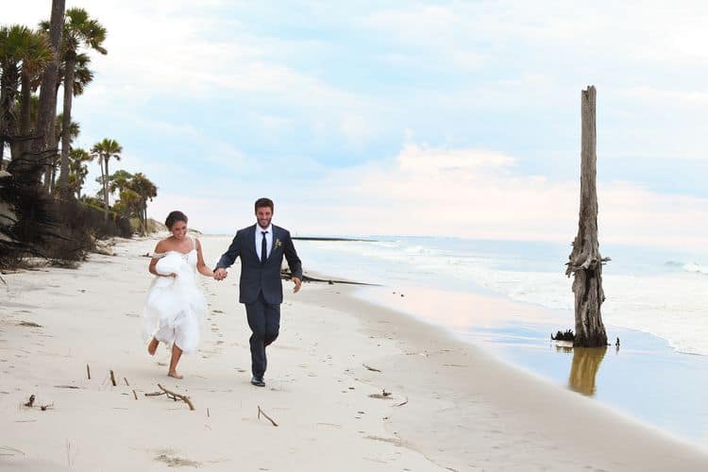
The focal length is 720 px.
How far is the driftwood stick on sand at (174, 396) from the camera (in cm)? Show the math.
Opposite edges: (157, 384), (195, 406)
Physical size ≈ 34.5 cm
Apparent size = √((195 - 157)² + (406 - 384)²) = 44 px
Distance from the camera = focal length × physical size / apparent size = 720 × 34.5 / 44 = 564.5 cm
